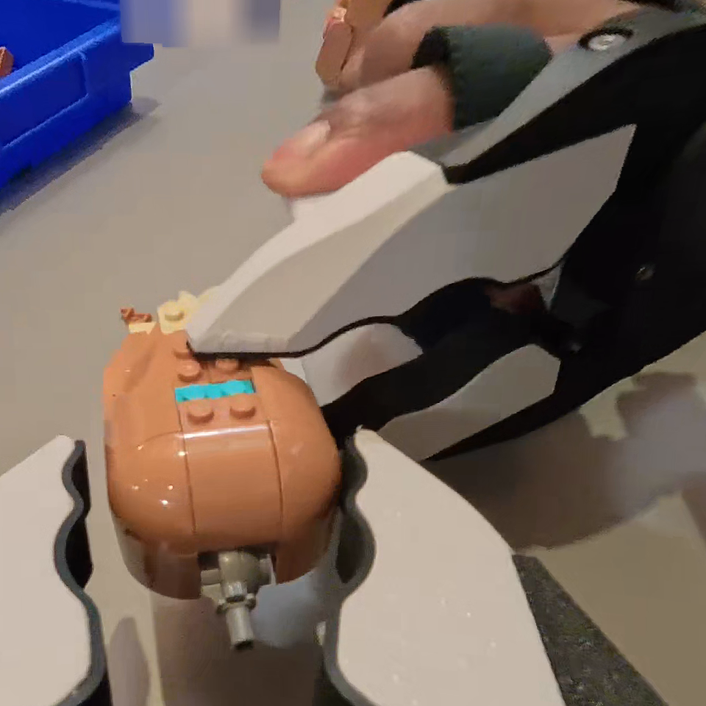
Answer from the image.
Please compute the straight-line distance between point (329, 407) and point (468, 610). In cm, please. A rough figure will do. ~9 cm.
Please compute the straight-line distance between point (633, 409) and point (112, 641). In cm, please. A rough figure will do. ~21 cm.
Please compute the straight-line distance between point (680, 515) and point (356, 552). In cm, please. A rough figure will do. ~17 cm.
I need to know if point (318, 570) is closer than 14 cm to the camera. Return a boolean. False
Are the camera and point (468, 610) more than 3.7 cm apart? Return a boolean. True
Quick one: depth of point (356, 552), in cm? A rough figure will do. ~10 cm.
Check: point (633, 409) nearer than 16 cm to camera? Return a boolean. False
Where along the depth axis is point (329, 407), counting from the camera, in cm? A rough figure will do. ~16 cm.
